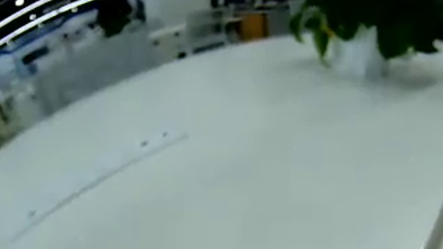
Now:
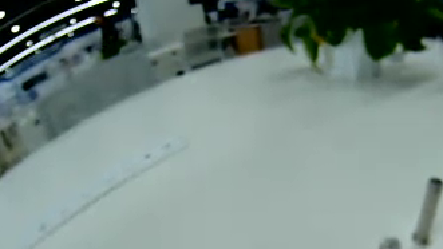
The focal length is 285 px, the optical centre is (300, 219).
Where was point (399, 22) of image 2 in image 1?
[414, 22]
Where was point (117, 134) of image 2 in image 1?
[114, 117]
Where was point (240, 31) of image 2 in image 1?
[245, 17]
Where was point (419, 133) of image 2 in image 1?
[428, 140]
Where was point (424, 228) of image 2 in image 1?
[433, 247]
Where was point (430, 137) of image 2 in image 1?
[439, 145]
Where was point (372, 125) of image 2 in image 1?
[381, 128]
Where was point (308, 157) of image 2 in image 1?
[314, 158]
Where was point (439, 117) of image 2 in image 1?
out of view
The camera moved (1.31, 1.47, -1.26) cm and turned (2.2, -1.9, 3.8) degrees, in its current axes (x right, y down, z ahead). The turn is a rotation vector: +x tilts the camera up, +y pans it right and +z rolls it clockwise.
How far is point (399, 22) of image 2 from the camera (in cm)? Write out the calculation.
In image 1: (414, 22)
Lens distortion: too large to triangulate
Depth by eye ≈ 44.9 cm
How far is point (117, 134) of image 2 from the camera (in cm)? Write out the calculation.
In image 1: (114, 117)
Lens distortion: too large to triangulate
Depth by eye ≈ 49.2 cm
